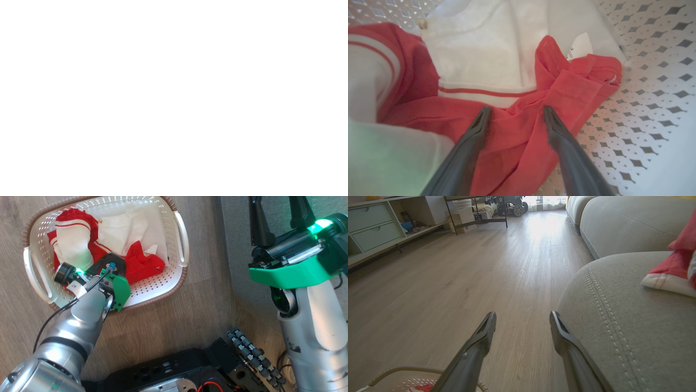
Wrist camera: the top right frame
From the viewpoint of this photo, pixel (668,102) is 9.4 centimeters away.
